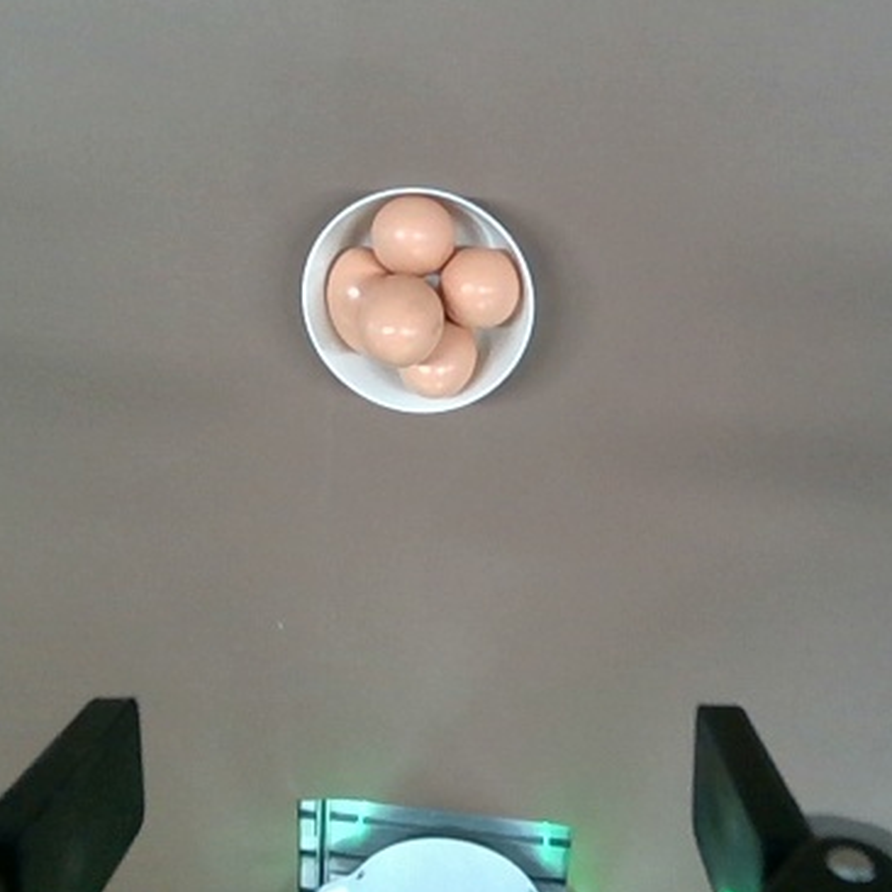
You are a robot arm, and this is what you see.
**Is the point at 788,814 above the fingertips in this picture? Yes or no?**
No.

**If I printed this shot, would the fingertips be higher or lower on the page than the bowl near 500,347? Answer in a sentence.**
The fingertips are lower in the shot.

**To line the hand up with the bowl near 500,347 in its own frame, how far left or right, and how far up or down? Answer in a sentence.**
Move 2.0 cm to the right and 3.8 cm up.

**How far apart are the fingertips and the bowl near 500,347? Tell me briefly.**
Around 34.5 cm, I'd say.

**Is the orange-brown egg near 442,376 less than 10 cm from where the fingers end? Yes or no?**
no

